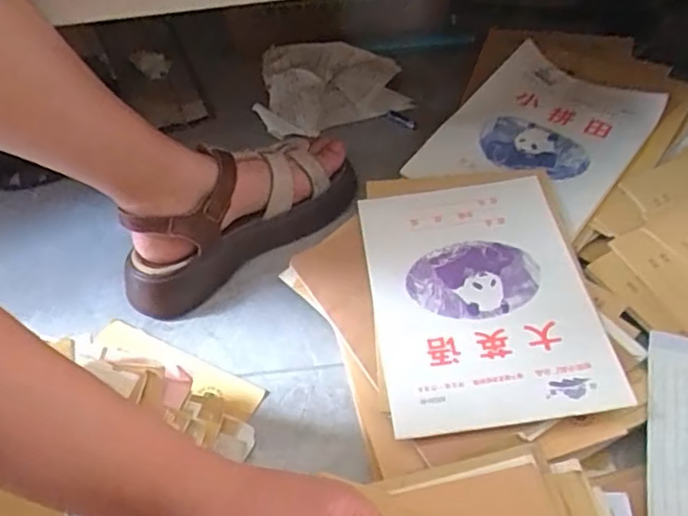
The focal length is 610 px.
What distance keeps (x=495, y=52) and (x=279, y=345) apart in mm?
554

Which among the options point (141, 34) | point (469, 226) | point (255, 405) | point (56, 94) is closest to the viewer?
point (56, 94)

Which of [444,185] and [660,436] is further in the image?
[444,185]

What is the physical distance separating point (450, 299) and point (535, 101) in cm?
31.7

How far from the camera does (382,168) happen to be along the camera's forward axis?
711 millimetres

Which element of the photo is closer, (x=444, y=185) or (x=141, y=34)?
(x=444, y=185)

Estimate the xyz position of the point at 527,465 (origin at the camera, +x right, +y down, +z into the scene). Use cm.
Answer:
(12.4, 14.1, 41.7)

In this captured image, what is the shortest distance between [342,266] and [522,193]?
0.659 feet

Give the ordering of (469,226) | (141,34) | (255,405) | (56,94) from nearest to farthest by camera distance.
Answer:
(56,94) → (255,405) → (469,226) → (141,34)

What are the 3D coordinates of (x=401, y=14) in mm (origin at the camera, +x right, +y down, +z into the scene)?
(78, -330, 838)

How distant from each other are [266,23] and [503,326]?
1.898 ft

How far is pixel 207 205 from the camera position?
57.6cm

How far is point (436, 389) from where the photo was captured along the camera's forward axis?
1.611 ft

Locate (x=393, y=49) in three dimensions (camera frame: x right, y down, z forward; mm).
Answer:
(73, -309, 914)

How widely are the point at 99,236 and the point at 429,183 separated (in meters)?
0.39

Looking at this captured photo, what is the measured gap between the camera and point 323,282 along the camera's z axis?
1.905 ft

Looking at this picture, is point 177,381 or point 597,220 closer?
point 177,381

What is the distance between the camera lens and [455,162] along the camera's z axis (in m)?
0.69

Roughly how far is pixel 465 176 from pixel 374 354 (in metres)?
0.24

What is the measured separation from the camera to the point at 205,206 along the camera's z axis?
575mm

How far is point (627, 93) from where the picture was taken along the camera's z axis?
70.9 centimetres

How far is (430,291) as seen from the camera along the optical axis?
555mm

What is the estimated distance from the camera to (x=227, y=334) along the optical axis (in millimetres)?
596
